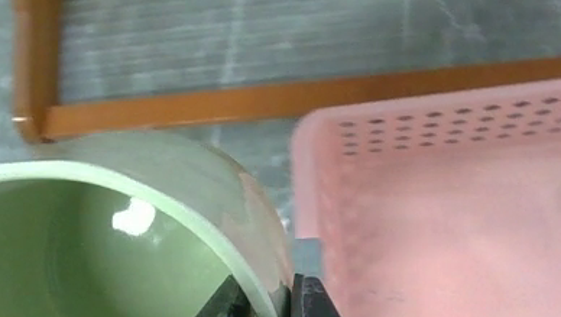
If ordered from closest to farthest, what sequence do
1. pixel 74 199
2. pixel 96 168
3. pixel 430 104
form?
pixel 96 168 → pixel 74 199 → pixel 430 104

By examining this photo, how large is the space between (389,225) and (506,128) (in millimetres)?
89

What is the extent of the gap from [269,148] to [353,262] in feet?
0.299

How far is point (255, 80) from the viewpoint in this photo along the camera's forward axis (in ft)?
1.377

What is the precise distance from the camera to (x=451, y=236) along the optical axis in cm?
37.3

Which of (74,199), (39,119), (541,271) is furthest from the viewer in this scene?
(39,119)

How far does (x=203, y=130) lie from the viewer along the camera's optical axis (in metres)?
0.416

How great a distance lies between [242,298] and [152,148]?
3.7cm

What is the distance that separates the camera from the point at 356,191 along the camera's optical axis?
38.8cm

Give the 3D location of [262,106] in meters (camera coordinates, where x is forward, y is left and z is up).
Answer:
(0.391, 0.011, 0.031)

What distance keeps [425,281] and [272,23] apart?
0.644 ft

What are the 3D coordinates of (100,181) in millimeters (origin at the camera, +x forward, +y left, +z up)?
(109, 31, -4)

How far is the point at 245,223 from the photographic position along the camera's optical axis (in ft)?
0.408

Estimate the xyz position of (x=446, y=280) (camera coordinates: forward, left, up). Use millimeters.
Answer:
(367, -99, -73)

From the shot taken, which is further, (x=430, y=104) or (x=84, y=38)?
(x=84, y=38)

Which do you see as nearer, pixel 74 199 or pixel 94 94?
pixel 74 199

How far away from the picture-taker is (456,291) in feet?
1.196

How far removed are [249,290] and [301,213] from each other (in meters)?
0.197

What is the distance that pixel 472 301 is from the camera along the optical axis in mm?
362

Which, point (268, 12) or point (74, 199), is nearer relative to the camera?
point (74, 199)

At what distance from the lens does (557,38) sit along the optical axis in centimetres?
39.9

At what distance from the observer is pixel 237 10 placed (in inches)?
17.08

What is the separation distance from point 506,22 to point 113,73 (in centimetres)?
26.1
